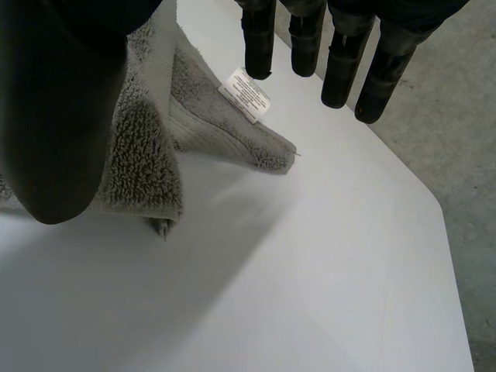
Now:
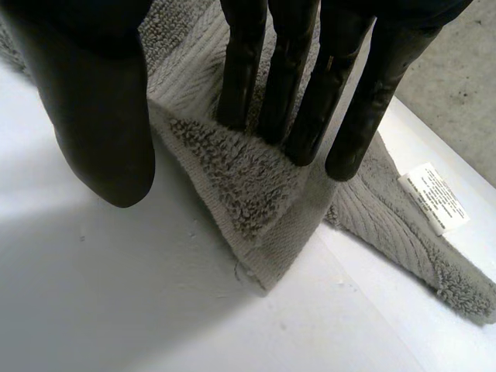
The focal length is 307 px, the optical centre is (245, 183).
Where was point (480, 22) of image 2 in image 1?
out of view
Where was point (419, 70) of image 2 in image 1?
out of view
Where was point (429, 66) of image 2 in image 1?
out of view
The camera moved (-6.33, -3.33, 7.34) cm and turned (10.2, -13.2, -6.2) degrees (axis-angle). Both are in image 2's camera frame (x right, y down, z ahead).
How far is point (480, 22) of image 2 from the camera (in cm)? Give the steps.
In image 1: out of view, so can't triangulate
Depth ≈ 51.3 cm
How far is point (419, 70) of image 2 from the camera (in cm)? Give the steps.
In image 1: out of view, so can't triangulate
Depth ≈ 58.1 cm
